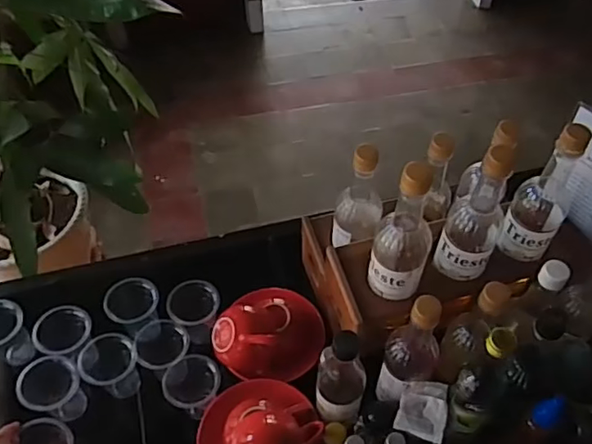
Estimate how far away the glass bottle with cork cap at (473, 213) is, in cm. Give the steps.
Edge pixels: (500, 145), (455, 281)
Real size ~ 16.9 cm
Size in the image = sqrt((500 - 455)**2 + (281 - 145)**2) = 143 px
Focal length ~ 560 px
Distance = focal length * real size / size in the image = 560 * 16.9 / 143 = 66.2 cm
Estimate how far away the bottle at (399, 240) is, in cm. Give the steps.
Edge pixels: (428, 164), (383, 299)
Real size ~ 16.2 cm
Size in the image = sqrt((428 - 383)**2 + (299 - 164)**2) = 142 px
Distance = focal length * real size / size in the image = 560 * 16.2 / 142 = 63.9 cm
